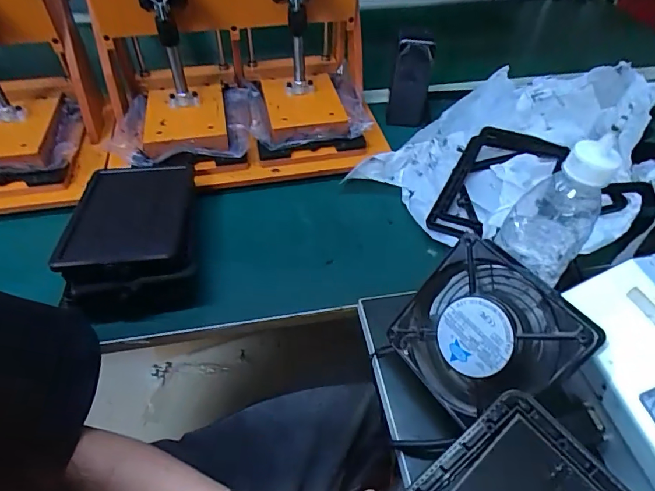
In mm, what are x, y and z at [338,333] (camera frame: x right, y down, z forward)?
(31, 241, 1214)

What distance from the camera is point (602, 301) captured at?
328 mm

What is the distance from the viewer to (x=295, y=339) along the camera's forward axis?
4.058 ft

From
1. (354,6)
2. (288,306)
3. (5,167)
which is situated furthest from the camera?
(354,6)

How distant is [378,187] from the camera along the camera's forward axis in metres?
0.588

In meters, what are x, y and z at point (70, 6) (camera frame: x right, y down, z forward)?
(-0.345, -0.321, 0.595)

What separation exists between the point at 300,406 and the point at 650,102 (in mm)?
497

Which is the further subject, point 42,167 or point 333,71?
point 333,71

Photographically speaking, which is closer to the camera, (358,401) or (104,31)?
(358,401)

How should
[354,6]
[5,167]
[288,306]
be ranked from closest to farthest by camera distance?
[288,306]
[5,167]
[354,6]

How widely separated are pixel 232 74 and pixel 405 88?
0.867 feet

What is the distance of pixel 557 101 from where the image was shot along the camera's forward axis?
54.5 centimetres

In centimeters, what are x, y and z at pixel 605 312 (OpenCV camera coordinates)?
(20.3, 4.9, 32.3)

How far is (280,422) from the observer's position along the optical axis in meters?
0.493

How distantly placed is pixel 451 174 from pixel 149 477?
1.484 feet

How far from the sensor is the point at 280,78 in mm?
658

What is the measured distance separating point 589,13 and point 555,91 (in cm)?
93.4

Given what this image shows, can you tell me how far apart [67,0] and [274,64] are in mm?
282

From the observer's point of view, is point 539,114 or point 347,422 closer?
point 347,422

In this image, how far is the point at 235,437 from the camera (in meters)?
0.486

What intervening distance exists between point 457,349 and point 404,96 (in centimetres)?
45.1

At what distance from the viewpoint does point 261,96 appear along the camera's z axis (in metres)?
0.624

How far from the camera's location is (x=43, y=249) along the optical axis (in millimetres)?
558
